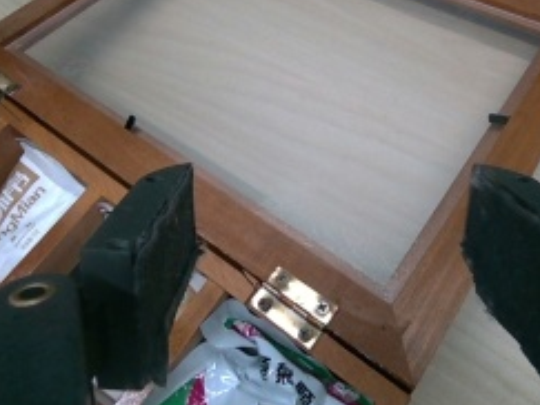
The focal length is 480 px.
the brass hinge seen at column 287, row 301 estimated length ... 2.2 cm
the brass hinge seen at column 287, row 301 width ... 1.5 cm
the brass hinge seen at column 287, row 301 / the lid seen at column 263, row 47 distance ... 16.0 cm
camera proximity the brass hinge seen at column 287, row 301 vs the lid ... The brass hinge
